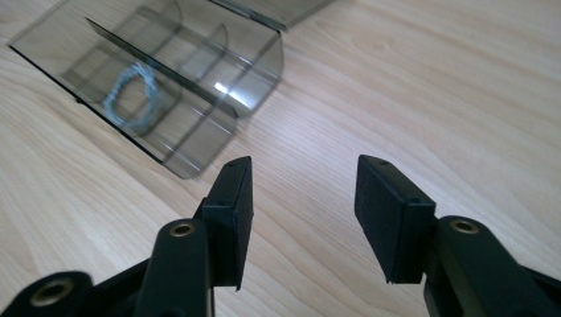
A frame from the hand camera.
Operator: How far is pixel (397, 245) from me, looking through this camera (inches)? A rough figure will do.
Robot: 3 in
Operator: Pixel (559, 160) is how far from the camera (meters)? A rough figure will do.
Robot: 0.19 m
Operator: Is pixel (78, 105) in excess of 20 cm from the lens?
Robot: yes
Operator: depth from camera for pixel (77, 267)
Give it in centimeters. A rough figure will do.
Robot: 20 cm
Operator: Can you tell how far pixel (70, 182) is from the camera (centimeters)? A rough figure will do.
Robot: 22 cm
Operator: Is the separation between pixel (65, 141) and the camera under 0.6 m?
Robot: yes
